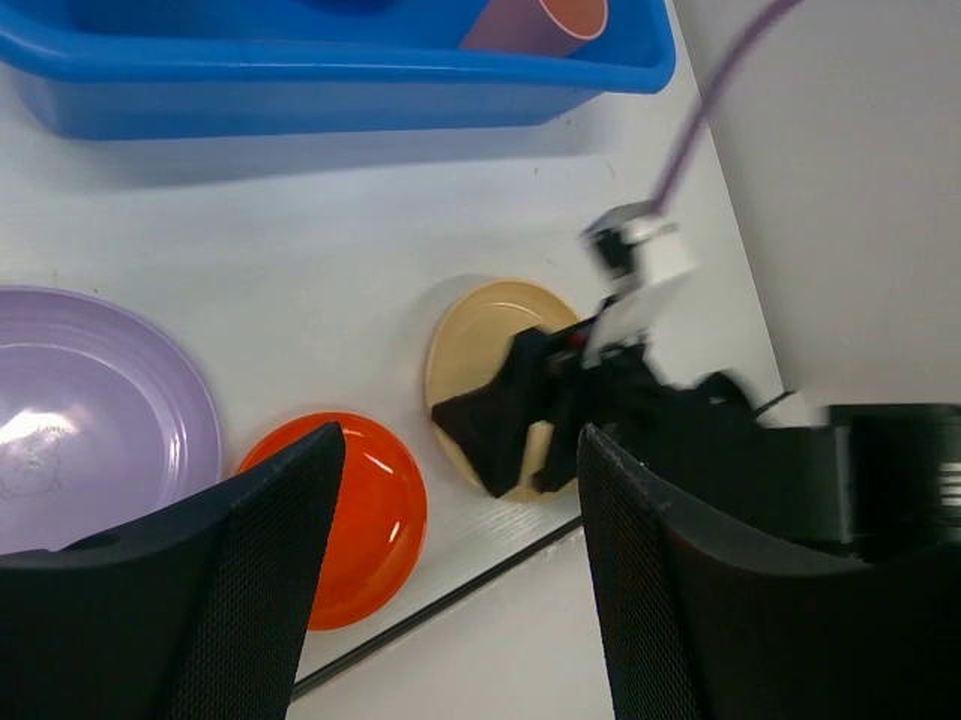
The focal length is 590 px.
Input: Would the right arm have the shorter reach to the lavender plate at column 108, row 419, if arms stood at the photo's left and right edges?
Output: No.
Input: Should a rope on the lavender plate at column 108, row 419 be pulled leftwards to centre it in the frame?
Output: No.
